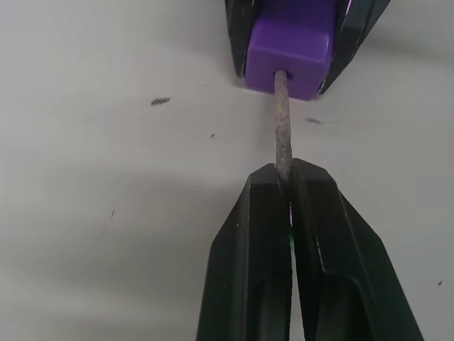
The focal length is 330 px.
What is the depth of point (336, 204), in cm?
7.0
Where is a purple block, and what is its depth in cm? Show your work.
Pixel: (292, 35)
Endpoints: (252, 34), (331, 51)
Span in the image = √((331 - 252)² + (51 - 34)²) = 81 px
True span ≈ 2.8 cm
Depth = focal length × true span / span in the image = 330 × 2.8 / 81 = 11.4 cm
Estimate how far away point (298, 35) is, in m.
0.111
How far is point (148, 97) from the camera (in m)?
0.130
